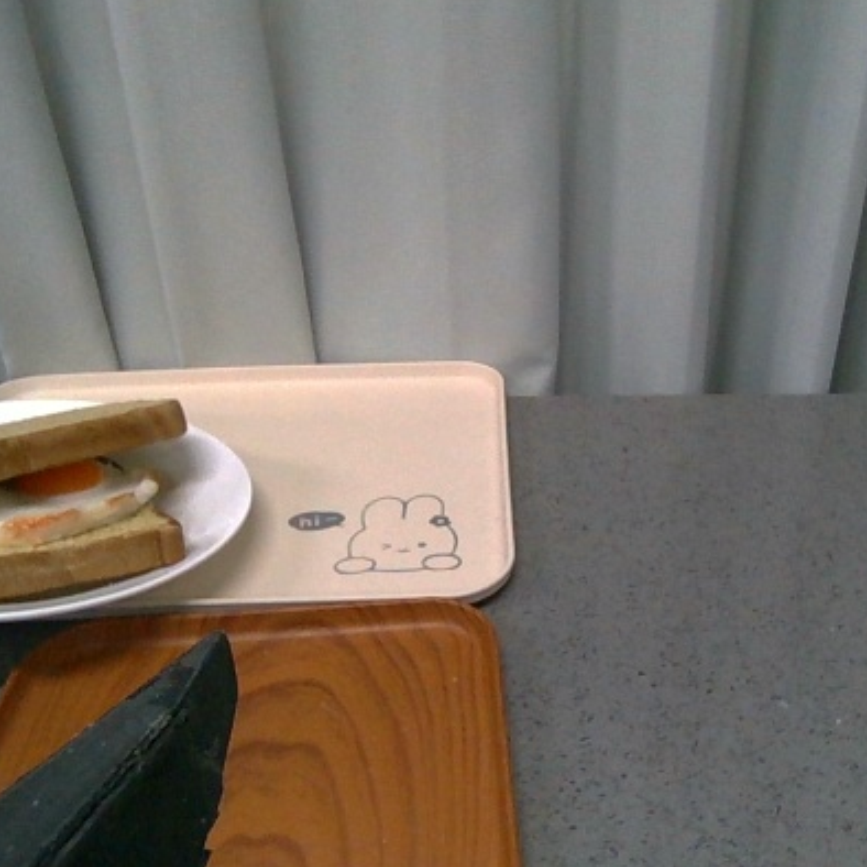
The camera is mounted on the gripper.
(1) After a 34 centimeters push forward along its pointing axis, is the end effector still shy of the orange-brown wood-grain tray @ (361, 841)? Write 1 for yes and 0 for no.
Solution: 0
(2) The orange-brown wood-grain tray: lateral and vertical shift needed to align the TCP? Measure in centimeters. Reply in plain English.
Solution: You'd go 6 centimeters left and 22 centimeters down.
